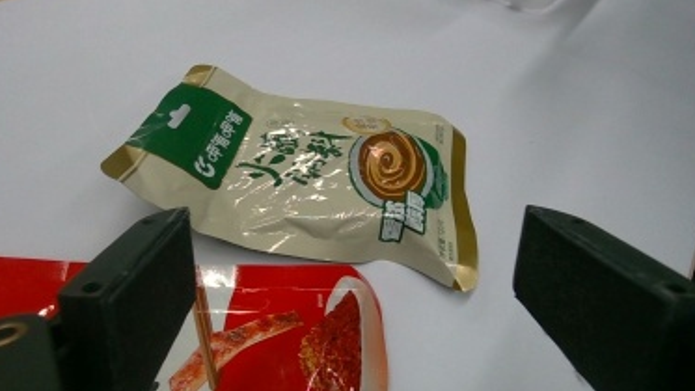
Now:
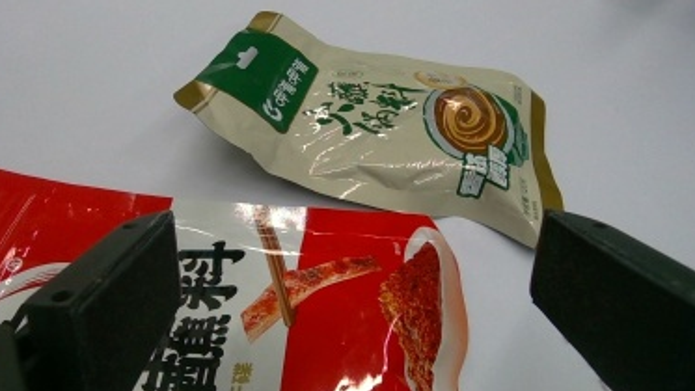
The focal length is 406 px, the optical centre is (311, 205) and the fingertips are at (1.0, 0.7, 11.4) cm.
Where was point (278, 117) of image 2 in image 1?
[210, 173]
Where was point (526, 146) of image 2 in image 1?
[445, 186]
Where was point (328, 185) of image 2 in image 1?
[258, 239]
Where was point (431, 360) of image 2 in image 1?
out of view
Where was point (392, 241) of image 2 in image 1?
[316, 293]
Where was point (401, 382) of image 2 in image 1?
out of view
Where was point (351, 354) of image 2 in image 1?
out of view
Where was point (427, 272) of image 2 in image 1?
[347, 323]
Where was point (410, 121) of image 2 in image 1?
[336, 170]
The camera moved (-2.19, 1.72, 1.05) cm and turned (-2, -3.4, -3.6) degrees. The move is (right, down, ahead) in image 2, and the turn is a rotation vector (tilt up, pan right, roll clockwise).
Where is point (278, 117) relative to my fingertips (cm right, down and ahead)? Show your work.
Same point in image 1: (210, 173)
Lens distortion: small
Corrected for the turn = (210, 173) rotated by (2, 3.4, 3.6) degrees = (238, 154)
Shift in x = 238 - 278 = -40 px
Pixels from centre = 238 - 311 = -73 px
Depth = (focal length * move right - pixels from centre * move ahead) / shift = (406 * (-2.19) - (-73) * 1.05) / (-40) = (-889.14 - (-76.65)) / (-40) = -812.49 / (-40) = 20.3 cm
Right of the camera = (x - centre x) * depth / focal length = (278 - 311) * 20.3 / 406 = -1.6 cm
Down from the camera = (y - centre y) * depth / focal length = (117 - 205) * 20.3 / 406 = -4.4 cm
From the fingertips = (right, down, depth) - fingertips = (-1.6, -4.4, 20.3) - (1.0, 0.7, 11.4) = (-2.6, -5.1, 8.9) cm
Between the fingers? no
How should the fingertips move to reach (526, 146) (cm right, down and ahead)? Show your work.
Same point in image 1: (445, 186)
Lens distortion: small
Corrected for the turn = (445, 186) rotated by (2, 3.4, 3.6) degrees = (474, 181)
Shift in x = 474 - 526 = -52 px
Pixels from centre = 474 - 311 = 163 px
Depth = (focal length * move right - pixels from centre * move ahead) / shift = (406 * (-2.19) - 163 * 1.05) / (-52) = (-889.14 - 171.15) / (-52) = -1060.29 / (-52) = 20.4 cm
Right of the camera = (x - centre x) * depth / focal length = (526 - 311) * 20.4 / 406 = 10.8 cm
Down from the camera = (y - centre y) * depth / focal length = (146 - 205) * 20.4 / 406 = -3.0 cm
From the fingertips = (right, down, depth) - fingertips = (10.8, -3.0, 20.4) - (1.0, 0.7, 11.4) = (9.8, -3.7, 9.0) cm
Between the fingers? no
